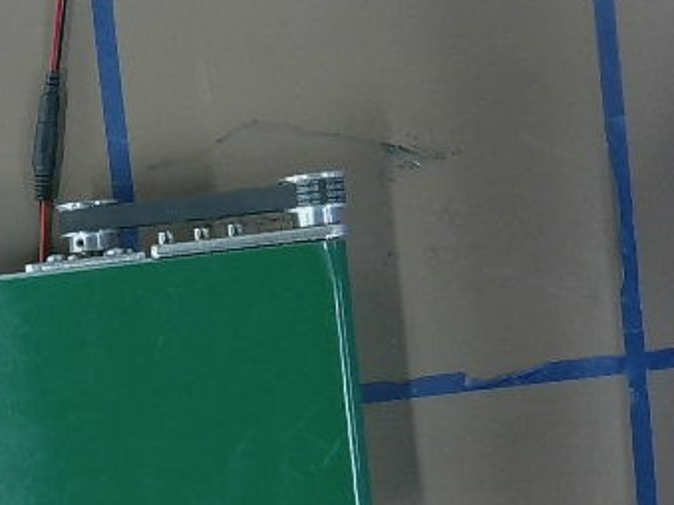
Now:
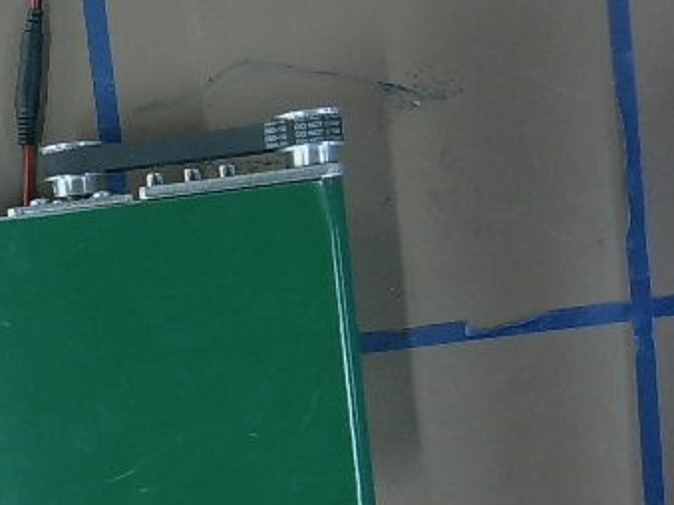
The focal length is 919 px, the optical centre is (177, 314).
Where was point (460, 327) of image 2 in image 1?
[459, 378]
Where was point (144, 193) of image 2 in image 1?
[155, 251]
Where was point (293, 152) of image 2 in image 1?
[298, 213]
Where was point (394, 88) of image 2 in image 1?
[395, 149]
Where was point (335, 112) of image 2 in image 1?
[338, 175]
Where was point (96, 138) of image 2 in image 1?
[110, 196]
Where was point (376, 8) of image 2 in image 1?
[378, 73]
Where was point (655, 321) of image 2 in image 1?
[649, 373]
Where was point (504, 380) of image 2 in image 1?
[502, 430]
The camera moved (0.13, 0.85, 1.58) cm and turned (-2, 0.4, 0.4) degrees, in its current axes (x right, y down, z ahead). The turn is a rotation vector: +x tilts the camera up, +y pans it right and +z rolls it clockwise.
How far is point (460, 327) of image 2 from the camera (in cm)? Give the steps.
Same point in image 1: (459, 378)
Lens distortion: small
Without the rotation = (459, 378) rotated by (2, -0.4, -0.4) degrees = (452, 344)
Parallax in y = 344 − 327 = 17 px
Pixels from centre = 344 − 314 = 30 px
Depth = (focal length × move down − pixels from centre × move ahead) ÷ parallax = (919 × 0.85 − 30 × 1.58) ÷ 17 = (781.15 − 47.4) ÷ 17 = 733.75 ÷ 17 = 43.2 cm
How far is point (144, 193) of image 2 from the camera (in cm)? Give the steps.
Same point in image 1: (155, 251)
Lens distortion: small
Without the rotation = (155, 251) rotated by (2, -0.4, -0.4) degrees = (148, 219)
Parallax in y = 219 − 193 = 26 px
Pixels from centre = 219 − 314 = -95 px
Depth = (focal length × move down − pixels from centre × move ahead) ÷ parallax = (919 × 0.85 − (-95) × 1.58) ÷ 26 = (781.15 − (-150.1)) ÷ 26 = 931.25 ÷ 26 = 35.8 cm
